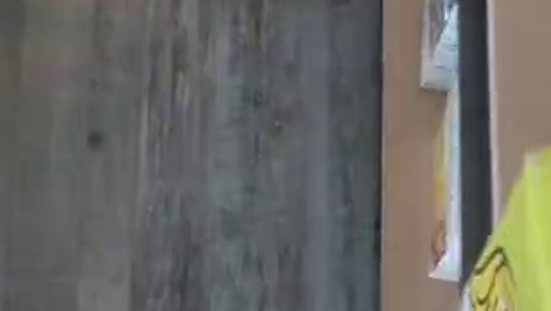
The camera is 291 mm above the shelf.
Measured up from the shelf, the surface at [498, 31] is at 0 mm.
